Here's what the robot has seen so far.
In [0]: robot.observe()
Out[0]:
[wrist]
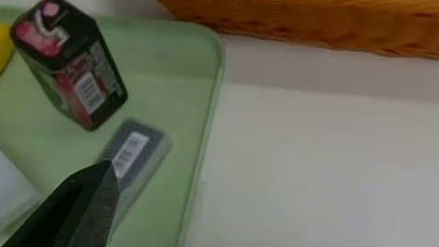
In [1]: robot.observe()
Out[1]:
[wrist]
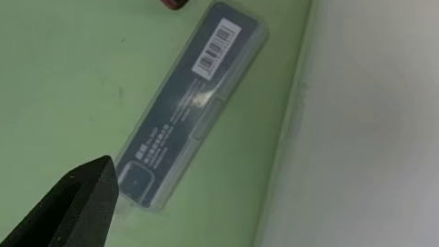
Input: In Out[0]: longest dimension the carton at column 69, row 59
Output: 3.3 inches.
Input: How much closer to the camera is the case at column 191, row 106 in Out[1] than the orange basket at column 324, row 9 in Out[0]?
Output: 2.4 inches.
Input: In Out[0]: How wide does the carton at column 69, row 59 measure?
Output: 2.0 inches.
